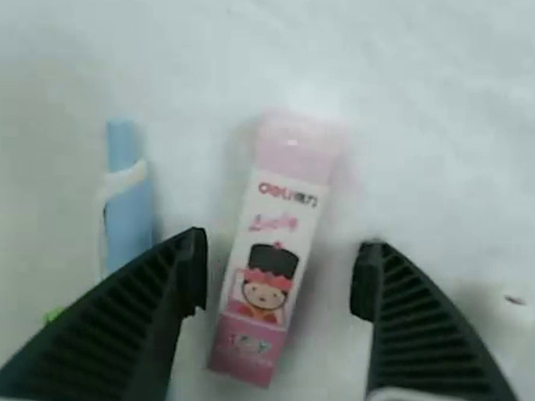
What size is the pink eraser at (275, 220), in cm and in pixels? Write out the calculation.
Actual size ≈ 7.1 cm
Edge pixels: (231, 375), (306, 117)
Apparent size = √((306 - 231)² + (375 - 117)²) = 269 px
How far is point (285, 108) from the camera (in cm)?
13.3
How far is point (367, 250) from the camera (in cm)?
13.0
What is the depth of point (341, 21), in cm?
12.4
